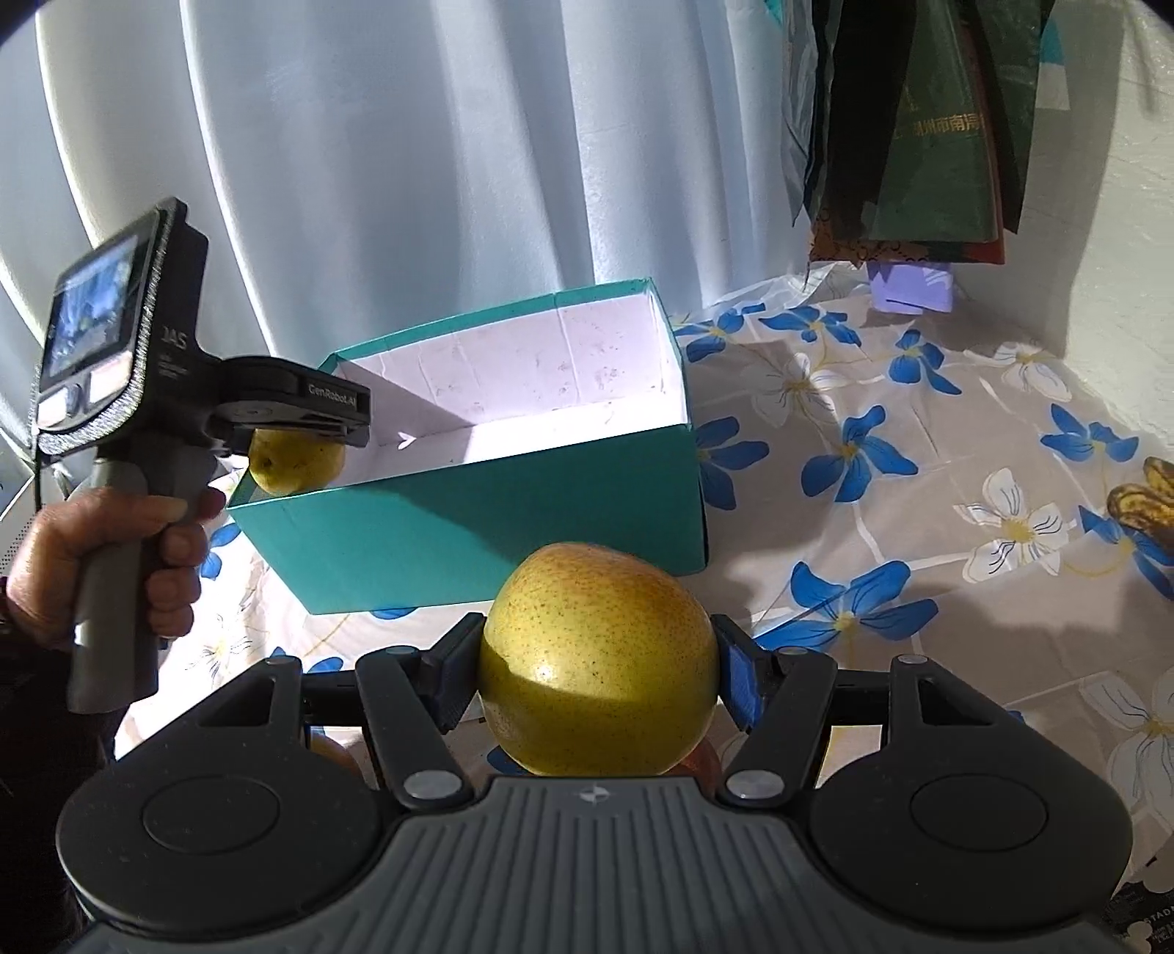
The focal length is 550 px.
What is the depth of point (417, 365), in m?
0.448
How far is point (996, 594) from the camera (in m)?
0.255
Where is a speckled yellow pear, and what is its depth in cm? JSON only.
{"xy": [596, 677], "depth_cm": 9.8}
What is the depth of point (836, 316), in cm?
52.4
